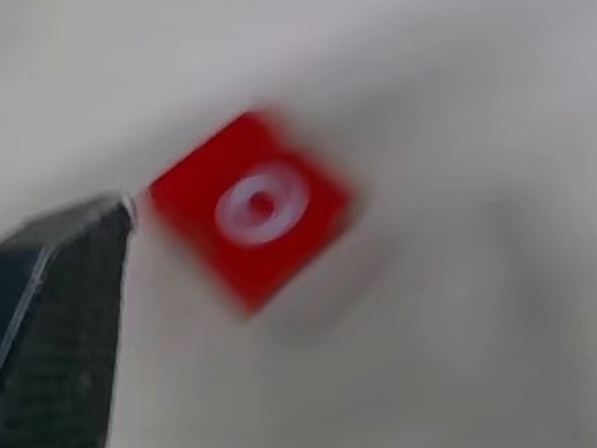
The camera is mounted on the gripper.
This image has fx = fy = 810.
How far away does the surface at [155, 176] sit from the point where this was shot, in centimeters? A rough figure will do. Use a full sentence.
The surface at [155, 176] lies at roughly 15 cm from the camera.

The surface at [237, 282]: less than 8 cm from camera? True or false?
False

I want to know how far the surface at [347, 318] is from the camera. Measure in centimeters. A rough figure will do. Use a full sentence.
In this image, the depth of the surface at [347, 318] is roughly 14 cm.

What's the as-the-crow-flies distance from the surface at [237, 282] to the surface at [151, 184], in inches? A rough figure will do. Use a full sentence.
The surface at [151, 184] lies at a distance from the surface at [237, 282] of about 1 in.

